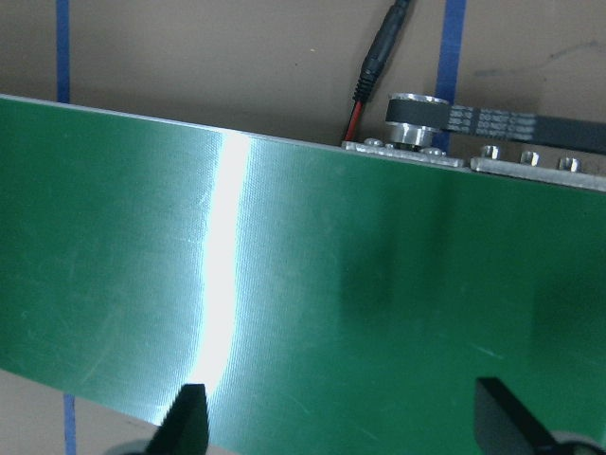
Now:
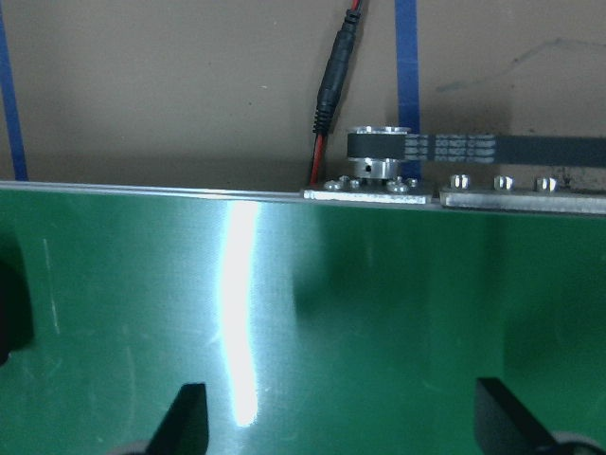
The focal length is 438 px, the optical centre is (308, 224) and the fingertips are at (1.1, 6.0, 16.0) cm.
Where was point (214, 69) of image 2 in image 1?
[267, 27]
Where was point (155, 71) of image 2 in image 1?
[210, 21]
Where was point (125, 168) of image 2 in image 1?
[166, 110]
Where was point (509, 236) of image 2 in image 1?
[529, 204]
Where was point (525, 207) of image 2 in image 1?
[548, 179]
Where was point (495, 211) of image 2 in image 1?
[520, 180]
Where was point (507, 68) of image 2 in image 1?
[543, 62]
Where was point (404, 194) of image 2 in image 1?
[439, 156]
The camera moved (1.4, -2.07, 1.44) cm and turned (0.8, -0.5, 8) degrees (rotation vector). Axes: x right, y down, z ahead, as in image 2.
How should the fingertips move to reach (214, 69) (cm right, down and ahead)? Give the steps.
Match in image 1: (267, 27)
Lens distortion: small
Without the rotation = (267, 27) rotated by (-0.8, 0.5, -8) degrees = (245, 42)
Shift in x = 245 - 214 = 31 px
Pixels from centre = 245 - 308 = -63 px
Depth = (focal length * move right - pixels from centre * move ahead) / shift = (438 * 1.4 - (-63) * 1.44) / 31 = (613.2 - (-90.72)) / 31 = 703.92 / 31 = 22.7 cm
Right of the camera = (x - centre x) * depth / focal length = (214 - 308) * 22.7 / 438 = -4.9 cm
Down from the camera = (y - centre y) * depth / focal length = (69 - 224) * 22.7 / 438 = -8.0 cm
From the fingertips = (right, down, depth) - fingertips = (-4.9, -8.0, 22.7) - (1.1, 6.0, 16.0) = (-6.0, -14.0, 6.7) cm
Is that point where the fingertips would close? no
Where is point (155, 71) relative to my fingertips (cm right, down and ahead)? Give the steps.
Match in image 1: (210, 21)
Lens distortion: small
Without the rotation = (210, 21) rotated by (-0.8, 0.5, -8) degrees = (188, 44)
Shift in x = 188 - 155 = 33 px
Pixels from centre = 188 - 308 = -120 px
Depth = (focal length * move right - pixels from centre * move ahead) / shift = (438 * 1.4 - (-120) * 1.44) / 33 = (613.2 - (-172.8)) / 33 = 786 / 33 = 23.8 cm
Right of the camera = (x - centre x) * depth / focal length = (155 - 308) * 23.8 / 438 = -8.3 cm
Down from the camera = (y - centre y) * depth / focal length = (71 - 224) * 23.8 / 438 = -8.3 cm
From the fingertips = (right, down, depth) - fingertips = (-8.3, -8.3, 23.8) - (1.1, 6.0, 16.0) = (-9.4, -14.3, 7.8) cm
Is that point where the fingertips would close? no
